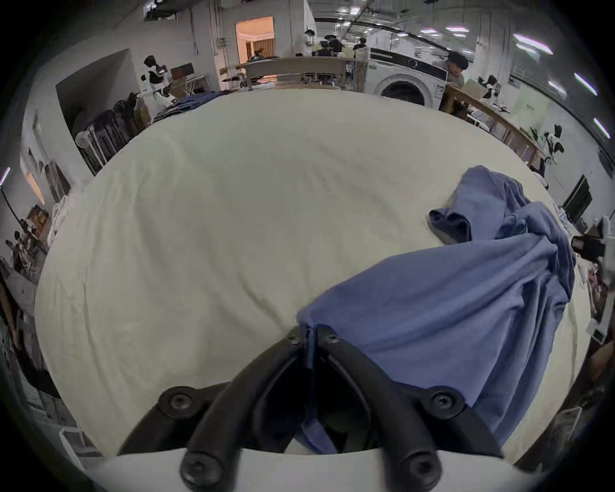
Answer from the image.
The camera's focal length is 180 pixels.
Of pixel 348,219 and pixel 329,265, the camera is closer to pixel 329,265.
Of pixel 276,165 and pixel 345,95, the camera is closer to pixel 276,165.
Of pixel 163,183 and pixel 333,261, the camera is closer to pixel 333,261.
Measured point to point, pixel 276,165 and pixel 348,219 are 4.6 in apart.
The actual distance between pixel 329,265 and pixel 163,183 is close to 10.3 in.
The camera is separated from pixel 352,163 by 8.5 in.
